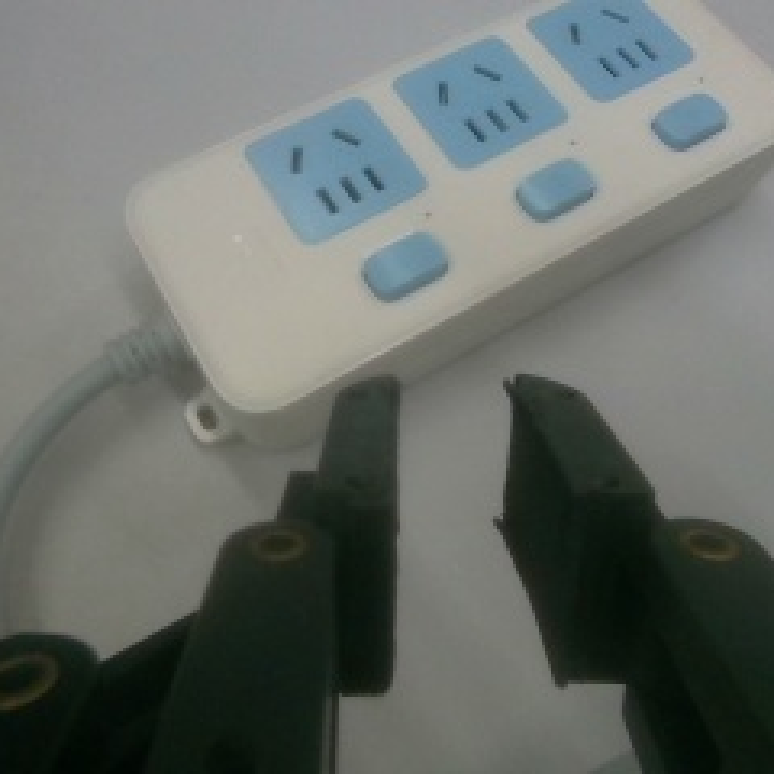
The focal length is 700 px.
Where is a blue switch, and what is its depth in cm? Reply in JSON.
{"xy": [556, 188], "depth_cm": 16.5}
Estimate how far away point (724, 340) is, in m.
0.19
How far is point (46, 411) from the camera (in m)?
0.16
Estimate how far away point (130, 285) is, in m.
0.19
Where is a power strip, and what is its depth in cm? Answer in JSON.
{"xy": [356, 237], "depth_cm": 16.2}
